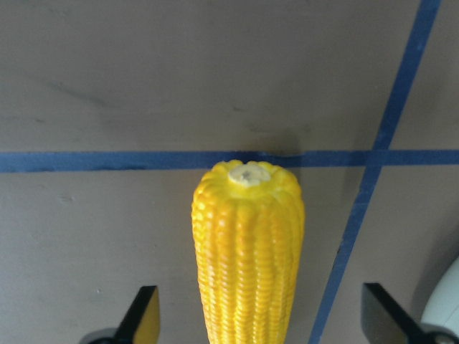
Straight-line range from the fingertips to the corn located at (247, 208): 5 centimeters.
